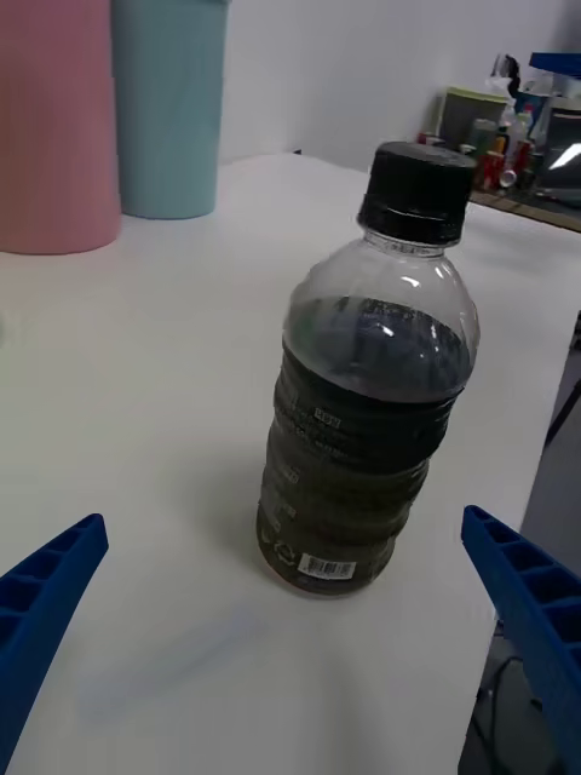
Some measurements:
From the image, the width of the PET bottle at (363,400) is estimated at 63 mm.
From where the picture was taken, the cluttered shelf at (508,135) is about 1611 mm away.
